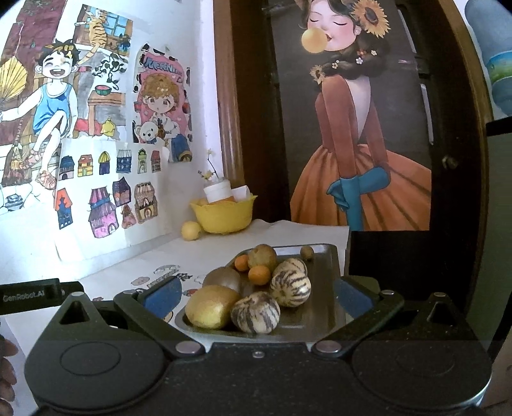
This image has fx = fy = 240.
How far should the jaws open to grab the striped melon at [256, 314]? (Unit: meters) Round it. 0.05 m.
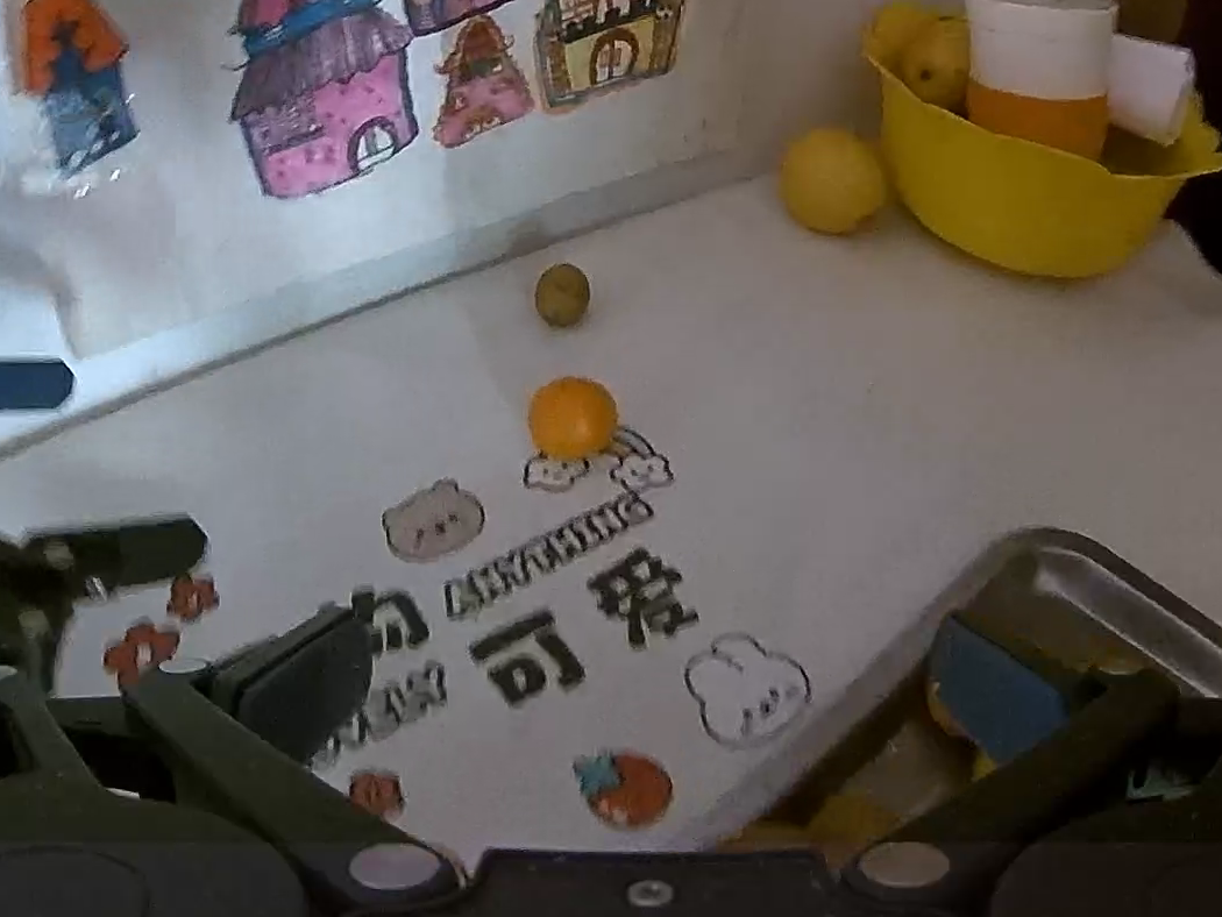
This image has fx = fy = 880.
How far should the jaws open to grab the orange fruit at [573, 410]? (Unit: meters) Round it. 0.03 m.
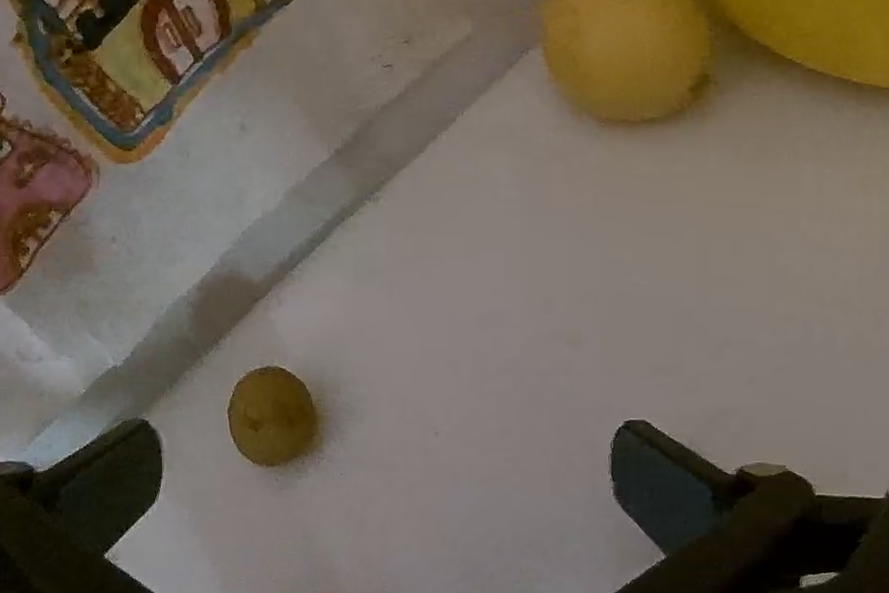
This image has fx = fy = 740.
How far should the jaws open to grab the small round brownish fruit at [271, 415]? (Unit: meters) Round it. 0.03 m.
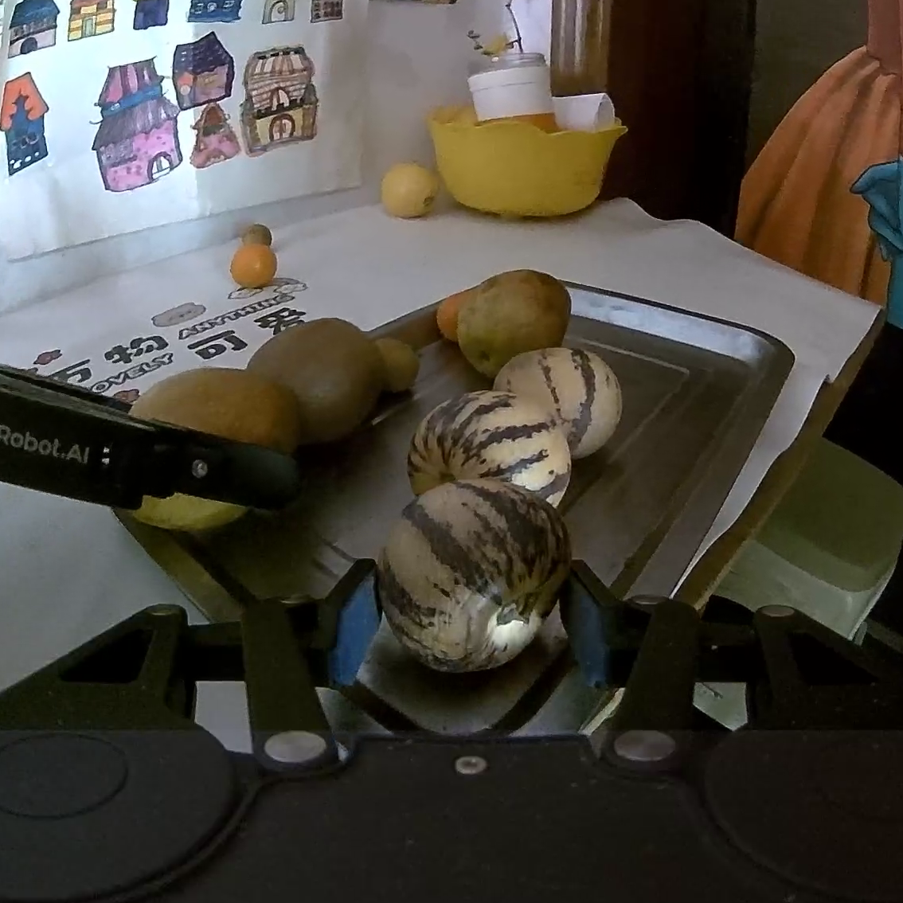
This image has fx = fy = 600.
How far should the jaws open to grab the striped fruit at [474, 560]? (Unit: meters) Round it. 0.04 m.
